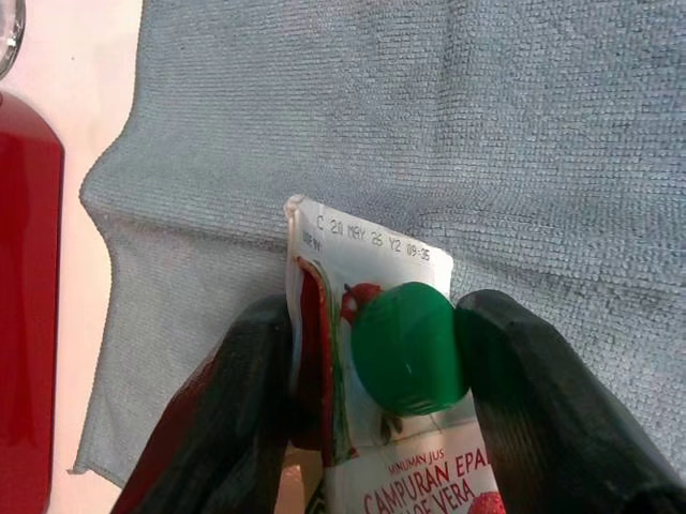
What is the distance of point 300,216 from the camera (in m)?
0.089

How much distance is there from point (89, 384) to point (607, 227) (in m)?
0.244

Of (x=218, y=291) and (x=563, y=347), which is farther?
(x=218, y=291)

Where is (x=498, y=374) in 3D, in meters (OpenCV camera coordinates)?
(0.027, 0.020, 0.077)

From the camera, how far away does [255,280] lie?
0.162m

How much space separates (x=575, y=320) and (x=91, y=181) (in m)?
0.210

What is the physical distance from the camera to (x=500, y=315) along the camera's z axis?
0.081m

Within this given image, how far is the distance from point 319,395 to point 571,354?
44mm

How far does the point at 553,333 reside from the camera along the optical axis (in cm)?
7.4

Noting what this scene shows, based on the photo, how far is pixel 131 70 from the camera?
200 millimetres

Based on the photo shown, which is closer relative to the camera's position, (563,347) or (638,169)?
(563,347)

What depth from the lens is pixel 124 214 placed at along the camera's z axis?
0.623ft

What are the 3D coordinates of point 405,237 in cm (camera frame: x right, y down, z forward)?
(1.6, -0.6, 11.5)

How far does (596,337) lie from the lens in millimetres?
111

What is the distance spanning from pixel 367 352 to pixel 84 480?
0.223m

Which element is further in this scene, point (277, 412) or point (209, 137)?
point (209, 137)

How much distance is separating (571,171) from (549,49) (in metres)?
0.033

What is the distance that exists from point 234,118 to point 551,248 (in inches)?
4.82

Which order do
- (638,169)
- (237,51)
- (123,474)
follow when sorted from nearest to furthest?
1. (638,169)
2. (237,51)
3. (123,474)

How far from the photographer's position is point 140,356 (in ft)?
0.661

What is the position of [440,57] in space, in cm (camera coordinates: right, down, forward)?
(2.8, -6.1, 12.9)

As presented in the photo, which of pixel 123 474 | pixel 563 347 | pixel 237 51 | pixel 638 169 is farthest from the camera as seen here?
pixel 123 474

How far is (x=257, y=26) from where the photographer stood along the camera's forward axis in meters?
0.162
